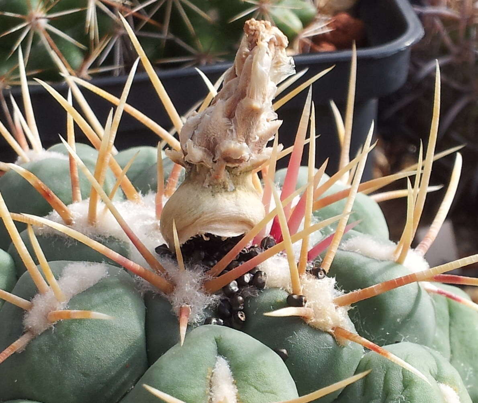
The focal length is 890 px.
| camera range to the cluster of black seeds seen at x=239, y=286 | 0.106 meters |
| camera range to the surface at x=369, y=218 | 0.131 meters |
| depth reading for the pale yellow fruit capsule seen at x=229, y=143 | 0.099 meters |
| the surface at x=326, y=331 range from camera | 0.102 meters |
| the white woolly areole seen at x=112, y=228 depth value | 0.113 meters |
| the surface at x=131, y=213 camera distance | 0.119 meters |
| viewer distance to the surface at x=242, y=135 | 0.100 meters |
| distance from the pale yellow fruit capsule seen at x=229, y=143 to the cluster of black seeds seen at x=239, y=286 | 0.018 meters |
